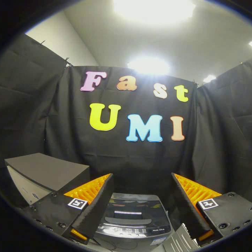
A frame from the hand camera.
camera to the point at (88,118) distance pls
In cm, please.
Around 115.3 centimetres.
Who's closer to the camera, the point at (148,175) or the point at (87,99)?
Closer: the point at (148,175)
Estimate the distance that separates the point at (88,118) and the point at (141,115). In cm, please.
My estimate is 55.6 centimetres.
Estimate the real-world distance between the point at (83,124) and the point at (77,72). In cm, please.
Around 79.3 centimetres, point to point.
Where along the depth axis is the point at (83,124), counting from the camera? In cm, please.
I'd say 112.8 centimetres.
